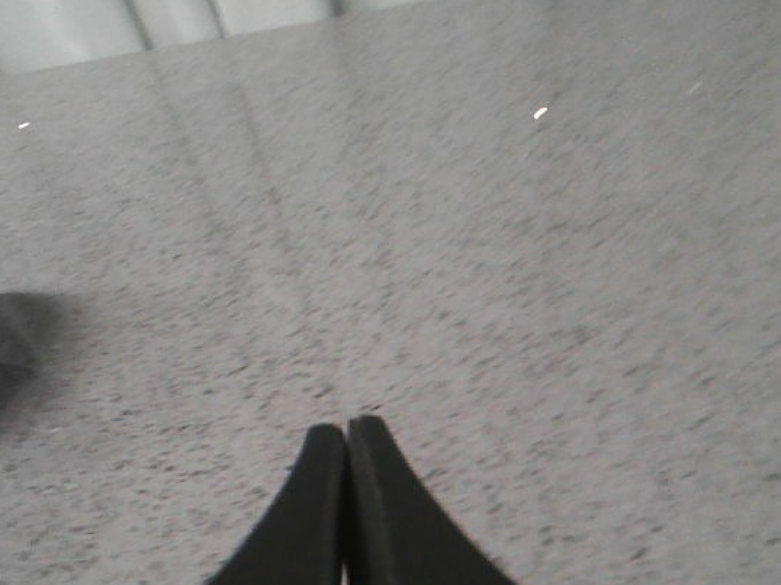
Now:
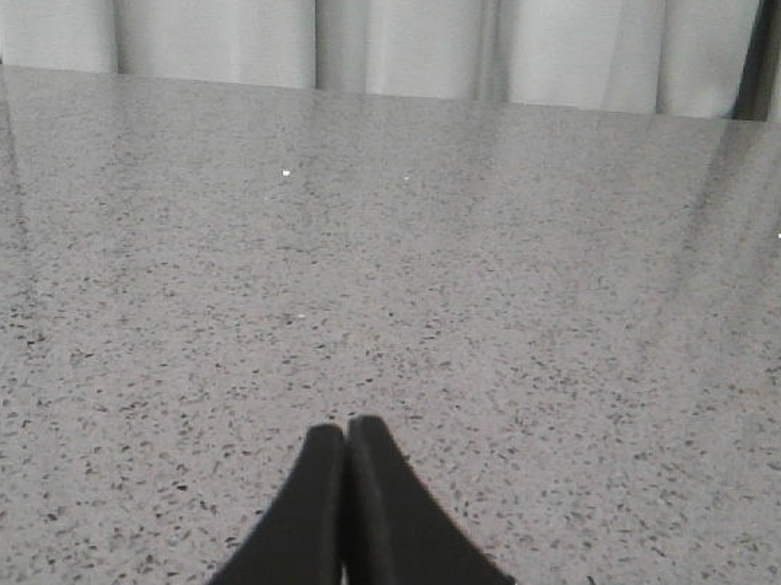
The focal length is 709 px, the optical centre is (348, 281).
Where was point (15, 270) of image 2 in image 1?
[290, 299]
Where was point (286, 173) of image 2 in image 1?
[541, 114]
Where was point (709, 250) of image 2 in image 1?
out of view
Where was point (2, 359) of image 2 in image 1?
[301, 415]
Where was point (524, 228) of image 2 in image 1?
out of view
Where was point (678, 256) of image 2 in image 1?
out of view
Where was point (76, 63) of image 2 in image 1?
[292, 16]
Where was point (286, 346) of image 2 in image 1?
[593, 372]
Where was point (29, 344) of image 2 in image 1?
[322, 393]
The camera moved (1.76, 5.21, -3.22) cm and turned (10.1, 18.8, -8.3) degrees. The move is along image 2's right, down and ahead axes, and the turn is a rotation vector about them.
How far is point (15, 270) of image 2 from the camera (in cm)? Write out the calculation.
Match in image 1: (290, 299)
Lens distortion: small
Without the rotation = (290, 299) rotated by (-10.1, -18.8, 8.3) degrees = (24, 406)
Parallax in y = 406 - 270 = 136 px
Pixels from centre = 406 - 281 = 125 px
Depth = (focal length * move down - pixels from centre * move ahead) / parallax = (709 * 5.21 - 125 * (-3.22)) / 136 = (3693.89 - (-402.5)) / 136 = 4096.39 / 136 = 30.1 cm
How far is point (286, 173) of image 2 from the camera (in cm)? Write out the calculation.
Match in image 1: (541, 114)
Lens distortion: small
Without the rotation = (541, 114) rotated by (-10.1, -18.8, 8.3) degrees = (314, 258)
Parallax in y = 258 - 173 = 85 px
Pixels from centre = 258 - 281 = -23 px
Depth = (focal length * move down - pixels from centre * move ahead) / parallax = (709 * 5.21 - (-23) * (-3.22)) / 85 = (3693.89 - 74.06) / 85 = 3619.83 / 85 = 42.6 cm
